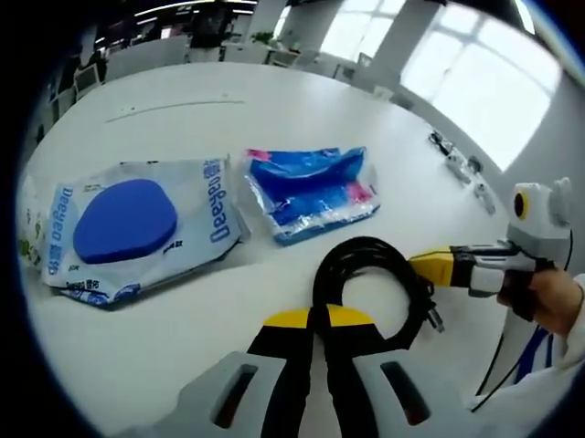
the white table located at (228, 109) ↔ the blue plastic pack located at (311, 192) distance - 22 cm
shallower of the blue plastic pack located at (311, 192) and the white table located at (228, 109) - The blue plastic pack
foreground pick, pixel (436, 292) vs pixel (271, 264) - Pixel (271, 264)
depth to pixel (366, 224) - 20 cm
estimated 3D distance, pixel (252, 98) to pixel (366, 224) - 33 cm
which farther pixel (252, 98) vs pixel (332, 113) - Pixel (332, 113)
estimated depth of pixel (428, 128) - 101 cm
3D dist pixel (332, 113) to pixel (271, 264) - 38 cm
